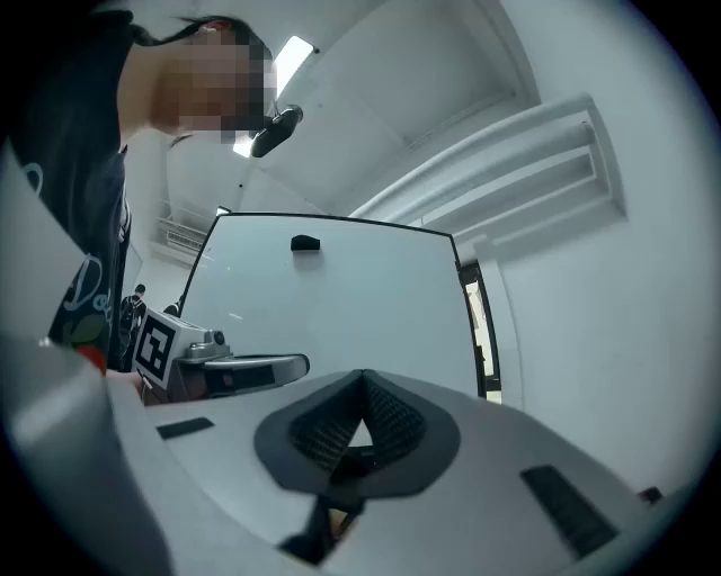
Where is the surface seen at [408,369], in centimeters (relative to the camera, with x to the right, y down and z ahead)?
(16.4, 28.6, 54.6)

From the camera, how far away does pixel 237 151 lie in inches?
46.75

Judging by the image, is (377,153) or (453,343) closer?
(453,343)

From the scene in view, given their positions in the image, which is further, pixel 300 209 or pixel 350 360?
pixel 300 209

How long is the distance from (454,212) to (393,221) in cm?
44.8

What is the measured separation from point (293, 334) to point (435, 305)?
55.1cm

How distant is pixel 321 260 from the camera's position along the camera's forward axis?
0.649 metres

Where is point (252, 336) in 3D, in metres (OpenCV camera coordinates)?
(-0.362, 0.165, 0.497)

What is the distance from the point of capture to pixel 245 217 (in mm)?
669

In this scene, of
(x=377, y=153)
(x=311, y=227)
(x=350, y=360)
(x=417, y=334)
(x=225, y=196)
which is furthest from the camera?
(x=225, y=196)

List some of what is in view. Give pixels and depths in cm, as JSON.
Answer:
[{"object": "whiteboard", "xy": [337, 294], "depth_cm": 60.8}]

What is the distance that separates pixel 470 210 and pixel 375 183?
1328 mm

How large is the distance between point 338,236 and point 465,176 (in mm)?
840

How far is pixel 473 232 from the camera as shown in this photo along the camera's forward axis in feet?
3.306

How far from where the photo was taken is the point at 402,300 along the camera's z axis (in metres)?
0.643

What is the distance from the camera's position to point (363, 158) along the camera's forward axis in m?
1.836

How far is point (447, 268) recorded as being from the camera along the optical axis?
74.6cm

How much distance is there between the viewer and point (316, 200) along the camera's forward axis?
8.027ft
